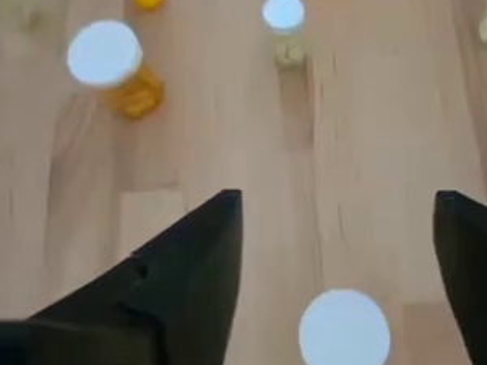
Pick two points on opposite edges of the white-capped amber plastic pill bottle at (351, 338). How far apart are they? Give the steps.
Real span ≈ 4.5 cm
Endpoints: (299, 338), (390, 338)
Span in the image = 390 − 299 = 91 px
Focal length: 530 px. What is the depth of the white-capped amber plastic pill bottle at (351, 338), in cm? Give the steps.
Distance from the camera = focal length × real span ÷ span in the image = 530 × 4.5 ÷ 91 = 26.2 cm
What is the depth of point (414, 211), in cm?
34.6
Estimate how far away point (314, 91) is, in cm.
38.0
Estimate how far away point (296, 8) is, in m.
0.333
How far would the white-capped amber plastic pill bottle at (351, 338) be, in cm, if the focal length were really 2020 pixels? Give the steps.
Distance from the camera = focal length × real span ÷ span in the image = 2020 × 4.5 ÷ 91 = 99.9 cm
